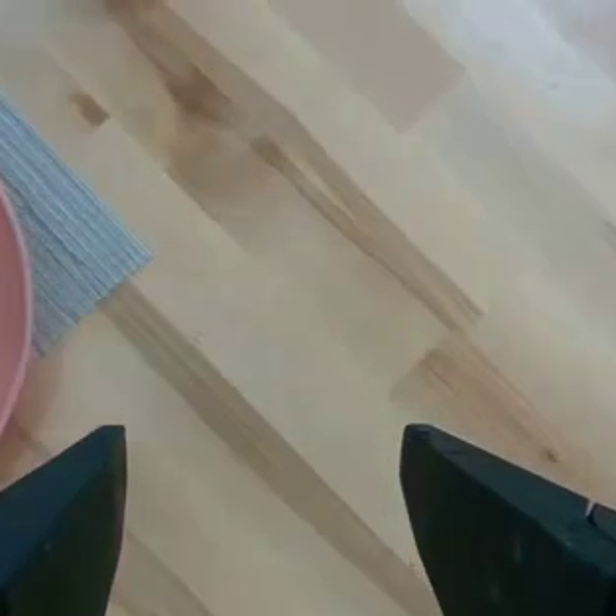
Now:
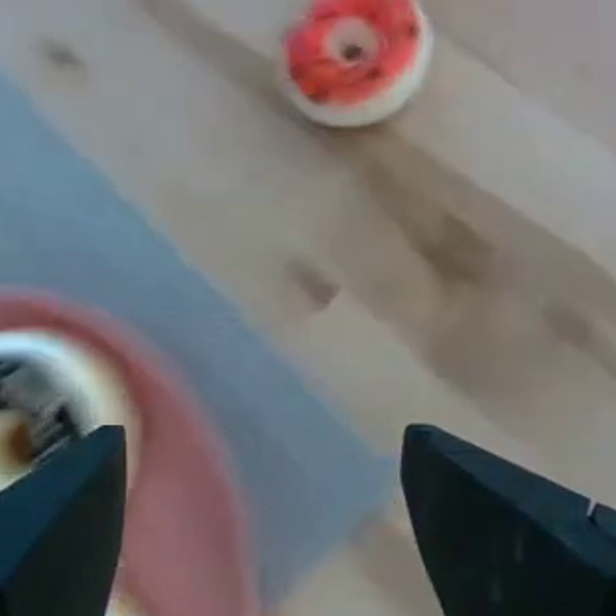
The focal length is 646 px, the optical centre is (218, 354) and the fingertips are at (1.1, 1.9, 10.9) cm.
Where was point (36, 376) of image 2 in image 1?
out of view
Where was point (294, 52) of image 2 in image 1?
out of view
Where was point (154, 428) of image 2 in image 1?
out of view
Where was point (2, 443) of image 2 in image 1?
out of view
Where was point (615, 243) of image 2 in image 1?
[304, 100]
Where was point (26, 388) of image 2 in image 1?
out of view
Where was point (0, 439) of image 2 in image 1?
out of view
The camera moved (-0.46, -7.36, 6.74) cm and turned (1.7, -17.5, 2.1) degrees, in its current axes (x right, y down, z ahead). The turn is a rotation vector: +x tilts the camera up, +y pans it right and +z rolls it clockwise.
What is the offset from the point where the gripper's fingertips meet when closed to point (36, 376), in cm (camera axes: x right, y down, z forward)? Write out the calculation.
In image 1: out of view, so can't triangulate
Depth by eye ≈ 20.5 cm
Right of the camera = (x - centre x) × depth / focal length = (36 - 218) × 20.5 / 646 = -5.8 cm
Down from the camera = (y - centre y) × depth / focal length = (376 - 354) × 20.5 / 646 = 0.7 cm
Offset = (right, down, depth) - fingertips = (-5.8, 0.7, 20.5) - (1.1, 1.9, 10.9) = (-6.9, -1.2, 9.6) cm
If I closed now, would that point be between the fingertips? no
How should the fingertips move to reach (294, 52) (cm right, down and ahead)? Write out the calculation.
In image 1: out of view, so can't triangulate
Depth by eye ≈ 21.6 cm
Right of the camera = (x - centre x) × depth / focal length = (294 - 218) × 21.6 / 646 = 2.5 cm
Down from the camera = (y - centre y) × depth / focal length = (52 - 354) × 21.6 / 646 = -10.1 cm
Offset = (right, down, depth) - fingertips = (2.5, -10.1, 21.6) - (1.1, 1.9, 10.9) = (1.4, -12.0, 10.7) cm
If I closed now, would that point be between the fingertips? no
